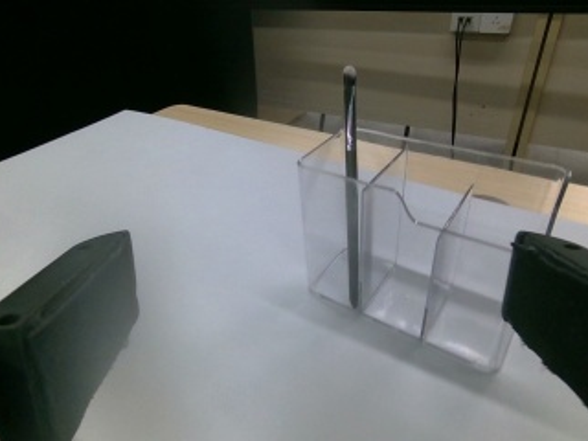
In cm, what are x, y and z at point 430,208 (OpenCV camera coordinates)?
(8.3, -0.7, 24.4)

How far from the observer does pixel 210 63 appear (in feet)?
3.955

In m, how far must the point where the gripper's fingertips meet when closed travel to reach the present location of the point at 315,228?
0.132

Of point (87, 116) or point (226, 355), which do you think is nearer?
point (226, 355)

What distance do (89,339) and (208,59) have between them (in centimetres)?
125.8

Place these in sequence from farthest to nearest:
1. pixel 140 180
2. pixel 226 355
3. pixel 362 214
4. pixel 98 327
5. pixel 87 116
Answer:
pixel 87 116 → pixel 140 180 → pixel 226 355 → pixel 362 214 → pixel 98 327

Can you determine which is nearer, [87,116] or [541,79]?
[87,116]

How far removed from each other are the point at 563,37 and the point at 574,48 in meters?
0.044

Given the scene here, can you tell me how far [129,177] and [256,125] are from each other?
219mm

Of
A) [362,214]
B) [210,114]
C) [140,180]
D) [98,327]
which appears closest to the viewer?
[98,327]

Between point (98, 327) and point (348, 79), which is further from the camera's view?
point (348, 79)

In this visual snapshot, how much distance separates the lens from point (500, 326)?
0.657 ft

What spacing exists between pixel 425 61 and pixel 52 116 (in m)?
1.136

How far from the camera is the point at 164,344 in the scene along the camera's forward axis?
25.2 centimetres

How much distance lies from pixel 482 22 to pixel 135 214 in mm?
1240

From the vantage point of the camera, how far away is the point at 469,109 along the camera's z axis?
1.366 meters

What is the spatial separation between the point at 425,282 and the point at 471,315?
0.028 meters

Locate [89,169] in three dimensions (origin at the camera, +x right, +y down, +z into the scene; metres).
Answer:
(-0.244, -0.060, 0.468)

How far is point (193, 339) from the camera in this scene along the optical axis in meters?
0.255

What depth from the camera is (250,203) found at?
1.250ft

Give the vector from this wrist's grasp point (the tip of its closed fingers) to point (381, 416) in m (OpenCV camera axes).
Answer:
(0.039, 0.095, 0.094)

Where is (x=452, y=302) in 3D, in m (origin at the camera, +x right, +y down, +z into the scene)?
(0.083, 0.043, 0.209)

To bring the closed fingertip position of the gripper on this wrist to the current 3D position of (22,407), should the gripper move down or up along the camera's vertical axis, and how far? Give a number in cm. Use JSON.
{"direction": "down", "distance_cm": 1.9}

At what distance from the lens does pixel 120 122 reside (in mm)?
591

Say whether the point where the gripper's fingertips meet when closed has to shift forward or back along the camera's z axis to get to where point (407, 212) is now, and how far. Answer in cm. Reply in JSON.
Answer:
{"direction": "forward", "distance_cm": 8.4}

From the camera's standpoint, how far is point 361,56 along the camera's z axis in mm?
1463

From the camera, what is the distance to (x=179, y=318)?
0.269 meters
